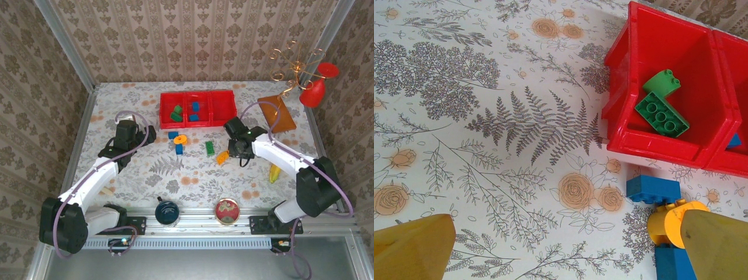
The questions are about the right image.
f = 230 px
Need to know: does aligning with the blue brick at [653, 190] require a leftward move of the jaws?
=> no
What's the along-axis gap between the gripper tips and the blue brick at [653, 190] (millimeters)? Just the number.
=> 121
